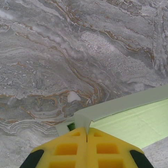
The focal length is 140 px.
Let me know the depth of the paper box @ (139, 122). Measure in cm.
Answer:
Approx. 12.8 cm.
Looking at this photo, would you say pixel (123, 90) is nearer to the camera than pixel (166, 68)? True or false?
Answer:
True.
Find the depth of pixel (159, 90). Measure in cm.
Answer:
Approx. 13.9 cm.
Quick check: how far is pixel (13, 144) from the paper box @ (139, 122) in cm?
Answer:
Approx. 16.1 cm.
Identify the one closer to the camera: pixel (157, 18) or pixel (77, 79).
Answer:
Pixel (77, 79).
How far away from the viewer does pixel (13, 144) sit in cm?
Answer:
Approx. 18.2 cm.
